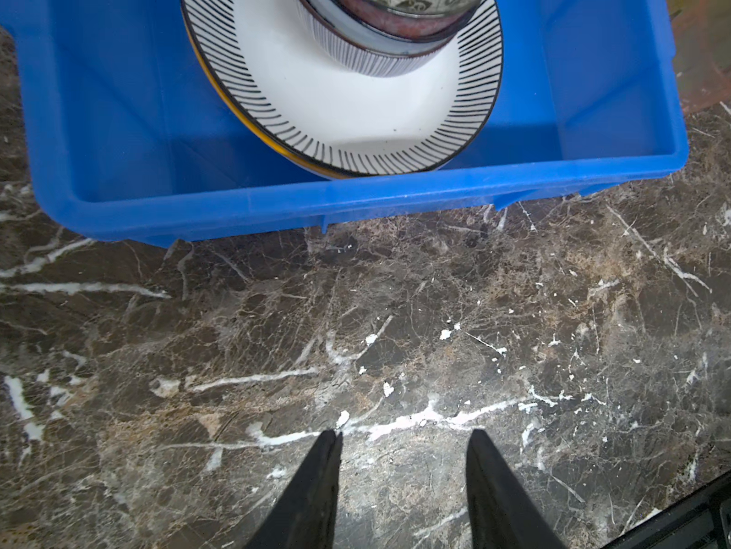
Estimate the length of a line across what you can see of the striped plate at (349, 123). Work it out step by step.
Real span ≈ 17.9 cm
Edge pixels: (215, 88), (499, 88)
Apparent span = 499 - 215 = 284 px
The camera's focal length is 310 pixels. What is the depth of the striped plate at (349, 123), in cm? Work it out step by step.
Depth = focal length * real span / apparent span = 310 * 17.9 / 284 = 19.5 cm
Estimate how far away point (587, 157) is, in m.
0.280
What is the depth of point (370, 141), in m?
0.216
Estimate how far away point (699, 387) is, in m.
0.344
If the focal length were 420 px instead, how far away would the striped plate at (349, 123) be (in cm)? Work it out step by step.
Depth = focal length * real span / apparent span = 420 * 17.9 / 284 = 26.5 cm
